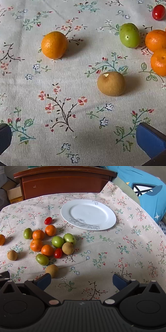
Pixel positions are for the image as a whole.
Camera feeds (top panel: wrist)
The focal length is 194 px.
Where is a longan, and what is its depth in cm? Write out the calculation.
Location: (111, 83)
Edges: (97, 83), (125, 83)
Size in the image = 125 - 97 = 28 px
True size ≈ 3.0 cm
Depth = focal length × true size / size in the image = 194 × 3.0 / 28 = 20.8 cm
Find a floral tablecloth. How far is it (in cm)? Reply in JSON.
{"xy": [74, 107], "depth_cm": 20.8}
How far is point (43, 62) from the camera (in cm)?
24.7
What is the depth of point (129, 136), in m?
0.184
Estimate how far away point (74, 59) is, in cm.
24.6
